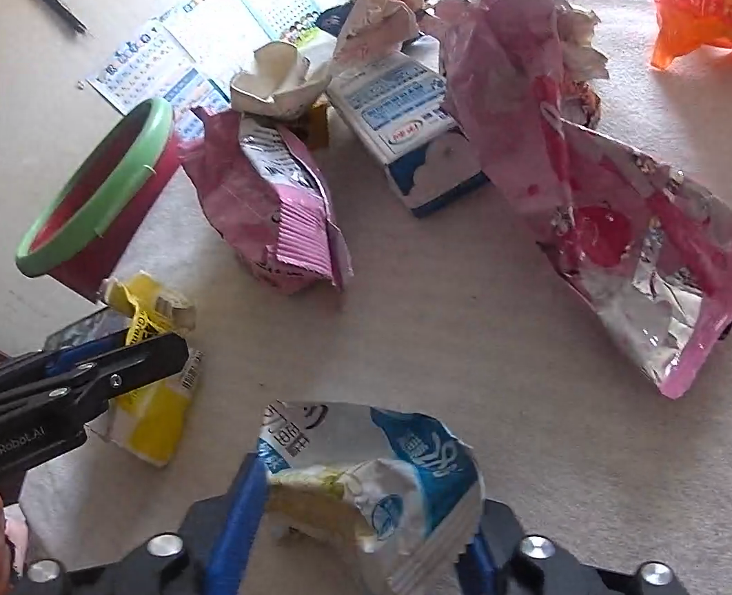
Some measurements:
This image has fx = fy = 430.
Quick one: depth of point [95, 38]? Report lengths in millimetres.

1119

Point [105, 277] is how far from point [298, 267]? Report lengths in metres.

0.329

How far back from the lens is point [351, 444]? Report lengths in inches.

4.3

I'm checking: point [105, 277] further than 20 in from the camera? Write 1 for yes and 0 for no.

0

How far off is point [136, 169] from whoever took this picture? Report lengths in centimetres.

32.9

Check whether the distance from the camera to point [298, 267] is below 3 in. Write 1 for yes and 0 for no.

0

